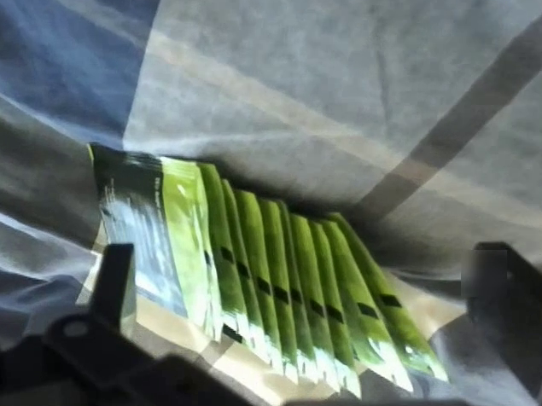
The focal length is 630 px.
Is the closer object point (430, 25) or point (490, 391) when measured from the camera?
point (430, 25)

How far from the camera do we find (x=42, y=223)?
0.27 meters

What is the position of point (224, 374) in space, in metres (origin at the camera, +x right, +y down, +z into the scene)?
(-0.024, 0.087, 0.319)

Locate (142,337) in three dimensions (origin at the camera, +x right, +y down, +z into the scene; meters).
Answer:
(-0.066, 0.069, 0.317)

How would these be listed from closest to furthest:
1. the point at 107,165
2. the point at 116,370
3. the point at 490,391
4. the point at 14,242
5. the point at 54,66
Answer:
1. the point at 116,370
2. the point at 54,66
3. the point at 107,165
4. the point at 490,391
5. the point at 14,242

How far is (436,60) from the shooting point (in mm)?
142

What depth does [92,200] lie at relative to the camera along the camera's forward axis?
0.26m

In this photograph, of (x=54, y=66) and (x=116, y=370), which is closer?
(x=116, y=370)

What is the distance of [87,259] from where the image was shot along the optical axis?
0.29 m

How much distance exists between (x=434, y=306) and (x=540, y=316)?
0.277ft

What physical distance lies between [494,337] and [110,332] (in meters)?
0.09

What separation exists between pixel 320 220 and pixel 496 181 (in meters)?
0.05

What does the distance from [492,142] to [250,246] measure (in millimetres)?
80

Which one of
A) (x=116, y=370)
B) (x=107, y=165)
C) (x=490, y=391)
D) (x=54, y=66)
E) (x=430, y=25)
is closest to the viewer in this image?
(x=116, y=370)

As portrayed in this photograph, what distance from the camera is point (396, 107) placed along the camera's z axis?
0.15m

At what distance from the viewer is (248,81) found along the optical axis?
16.3cm

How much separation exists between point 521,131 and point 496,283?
36mm

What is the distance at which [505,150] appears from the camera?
0.515 feet

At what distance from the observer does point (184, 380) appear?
92mm

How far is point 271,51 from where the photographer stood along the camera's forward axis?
0.15 meters

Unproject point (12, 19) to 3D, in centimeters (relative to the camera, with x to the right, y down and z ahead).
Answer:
(-7.8, -5.5, 17.9)

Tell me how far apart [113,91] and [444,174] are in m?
0.10

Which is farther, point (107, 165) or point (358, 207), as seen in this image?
point (107, 165)
